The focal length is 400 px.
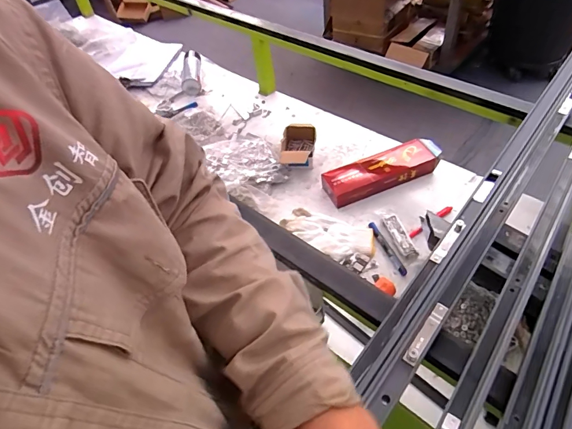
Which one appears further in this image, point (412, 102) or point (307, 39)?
point (412, 102)

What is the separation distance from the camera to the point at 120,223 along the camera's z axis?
0.800ft

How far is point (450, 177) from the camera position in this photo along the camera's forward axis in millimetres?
1001

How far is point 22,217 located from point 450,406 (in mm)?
423

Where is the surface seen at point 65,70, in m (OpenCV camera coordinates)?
(-0.130, -0.086, 0.244)

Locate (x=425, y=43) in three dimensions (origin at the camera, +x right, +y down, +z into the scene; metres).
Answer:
(0.784, -0.958, 2.152)

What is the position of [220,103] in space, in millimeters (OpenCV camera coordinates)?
(-220, -375, 1355)

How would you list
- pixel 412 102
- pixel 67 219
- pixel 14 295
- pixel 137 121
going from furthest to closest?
1. pixel 412 102
2. pixel 137 121
3. pixel 67 219
4. pixel 14 295

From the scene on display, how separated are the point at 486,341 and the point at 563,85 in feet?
1.856

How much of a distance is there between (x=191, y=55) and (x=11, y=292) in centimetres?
141.8

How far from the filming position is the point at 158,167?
1.054 ft

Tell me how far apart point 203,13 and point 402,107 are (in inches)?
51.37

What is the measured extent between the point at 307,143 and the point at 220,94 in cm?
42.9

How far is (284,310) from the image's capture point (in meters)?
0.333

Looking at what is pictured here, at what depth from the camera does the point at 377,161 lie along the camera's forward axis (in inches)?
40.61

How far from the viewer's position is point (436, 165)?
40.09 inches

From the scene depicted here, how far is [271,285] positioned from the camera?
349 millimetres

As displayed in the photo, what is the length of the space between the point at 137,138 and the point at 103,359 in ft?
0.485

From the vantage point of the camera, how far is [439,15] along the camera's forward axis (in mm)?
2339

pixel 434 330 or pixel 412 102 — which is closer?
pixel 434 330

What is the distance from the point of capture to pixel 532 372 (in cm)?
44.0

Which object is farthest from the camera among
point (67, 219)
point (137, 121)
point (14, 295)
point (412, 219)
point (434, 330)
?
point (412, 219)

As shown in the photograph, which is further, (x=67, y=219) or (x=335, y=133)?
(x=335, y=133)
